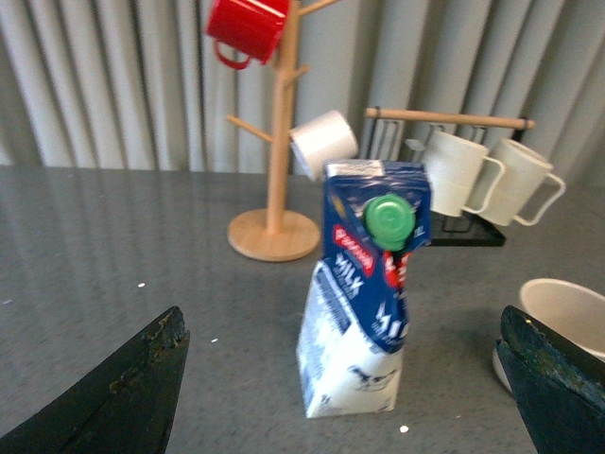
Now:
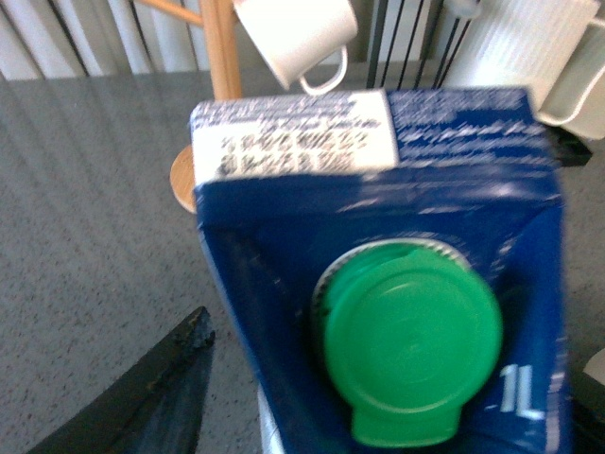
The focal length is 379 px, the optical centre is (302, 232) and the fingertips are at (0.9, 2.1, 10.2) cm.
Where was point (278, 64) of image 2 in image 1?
[310, 160]
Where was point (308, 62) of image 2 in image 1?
[328, 161]
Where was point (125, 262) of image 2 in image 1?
[200, 279]
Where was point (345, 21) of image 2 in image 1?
[351, 143]
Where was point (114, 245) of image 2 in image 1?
[191, 269]
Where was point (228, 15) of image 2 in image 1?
[286, 138]
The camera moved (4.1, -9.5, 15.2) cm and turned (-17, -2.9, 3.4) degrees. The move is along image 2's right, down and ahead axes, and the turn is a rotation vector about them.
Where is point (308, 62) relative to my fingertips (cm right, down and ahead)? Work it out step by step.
Match in image 1: (328, 161)
Lens distortion: small
With the camera's turn undone = (328, 161) rotated by (17, 2.9, -3.4) degrees = (343, 31)
Parallax in x = 343 - 308 = 35 px
Pixels from centre = 343 - 302 = 41 px
Depth = (focal length × move right - pixels from centre × move ahead) / parallax = (379 × 4.1 - 41 × 15.2) / 35 = (1553.9 - 623.2) / 35 = 930.7 / 35 = 26.6 cm
Right of the camera = (x - centre x) × depth / focal length = (308 - 302) × 26.6 / 379 = 0.4 cm
Down from the camera = (y - centre y) × depth / focal length = (62 - 232) × 26.6 / 379 = -11.9 cm
Offset = (right, down, depth) - fingertips = (0.4, -11.9, 26.6) - (0.9, 2.1, 10.2) = (-0.5, -14.0, 16.4) cm
Is that point where the fingertips would close? no
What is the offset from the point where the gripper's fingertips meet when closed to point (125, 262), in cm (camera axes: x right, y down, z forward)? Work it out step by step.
Match in image 1: (200, 279)
Lens distortion: small
With the camera's turn undone = (200, 279) rotated by (17, 2.9, -3.4) degrees = (220, 171)
Parallax in x = 220 - 125 = 95 px
Pixels from centre = 220 - 302 = -82 px
Depth = (focal length × move right - pixels from centre × move ahead) / parallax = (379 × 4.1 - (-82) × 15.2) / 95 = (1553.9 - (-1246.4)) / 95 = 2800.3 / 95 = 29.5 cm
Right of the camera = (x - centre x) × depth / focal length = (125 - 302) × 29.5 / 379 = -13.8 cm
Down from the camera = (y - centre y) × depth / focal length = (262 - 232) × 29.5 / 379 = 2.3 cm
Offset = (right, down, depth) - fingertips = (-13.8, 2.3, 29.5) - (0.9, 2.1, 10.2) = (-14.7, 0.2, 19.3) cm
Is that point where the fingertips would close? no
